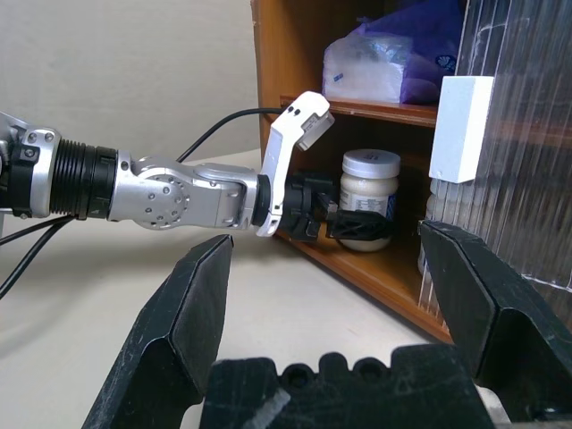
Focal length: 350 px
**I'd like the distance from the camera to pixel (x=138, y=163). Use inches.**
I'd estimate 10.1in.

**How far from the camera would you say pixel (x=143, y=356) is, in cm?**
Maybe 6.3cm.

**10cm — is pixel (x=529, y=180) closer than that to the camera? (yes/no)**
No.

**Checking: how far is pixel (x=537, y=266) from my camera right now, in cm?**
Estimated at 19.4cm.

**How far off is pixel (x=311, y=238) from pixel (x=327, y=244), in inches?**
Approximately 1.6in.

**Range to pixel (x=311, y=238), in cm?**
Approximately 32.2cm.

